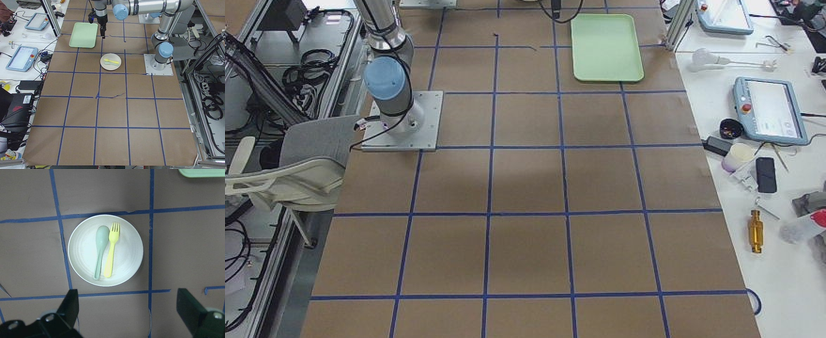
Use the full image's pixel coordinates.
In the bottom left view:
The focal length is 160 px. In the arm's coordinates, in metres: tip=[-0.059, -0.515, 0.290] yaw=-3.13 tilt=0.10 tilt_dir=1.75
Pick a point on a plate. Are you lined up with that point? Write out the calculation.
Plate: at (82, 253)
Spot straight below the gripper: (120, 234)
Gap right in the picture ≈ -0.105 m
Gap up in the picture ≈ -0.055 m
Picture right, in the arm's axes = (cos(yaw), sin(yaw)) = (cos(-3.13), sin(-3.13)) = (-1.000, -0.012)
Picture up, in the arm's axes = (-sin(yaw), cos(yaw)) = (0.012, -1.000)
Move = gap right × picture right + gap up × picture up = -0.105 × (-1.000, -0.012) + (-0.055) × (0.012, -1.000) = (0.104, 0.056) m
Goal = tip + move = (-0.059, -0.515) + (0.104, 0.056) = (0.045, -0.459) m
Length of the move = √(0.104² + 0.056²) = 0.118 m
Lined up (within 0.02 m)? 0.118 ≥ 0.02, so no
